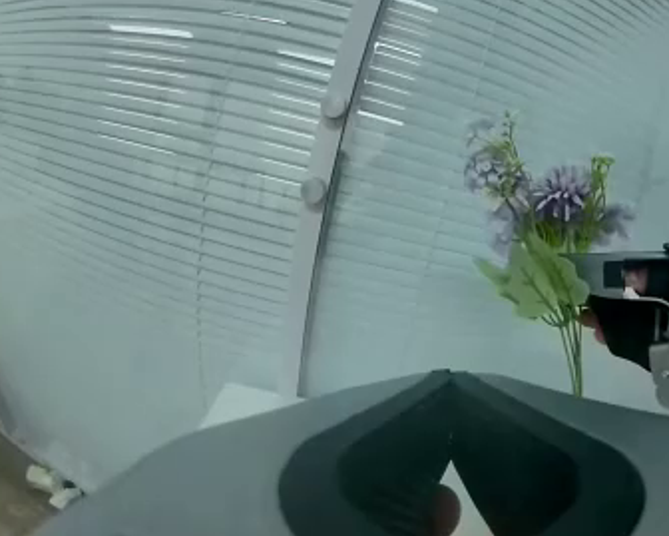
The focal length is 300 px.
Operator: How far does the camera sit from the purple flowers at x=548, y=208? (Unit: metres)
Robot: 0.187 m
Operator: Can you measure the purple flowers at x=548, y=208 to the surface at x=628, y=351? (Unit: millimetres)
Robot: 132 mm
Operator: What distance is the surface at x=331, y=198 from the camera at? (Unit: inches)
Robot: 16.0 in
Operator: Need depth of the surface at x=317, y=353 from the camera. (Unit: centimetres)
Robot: 49.6 cm
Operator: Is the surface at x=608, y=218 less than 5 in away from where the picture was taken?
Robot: no
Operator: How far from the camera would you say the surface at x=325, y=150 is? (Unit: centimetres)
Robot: 36.9 cm
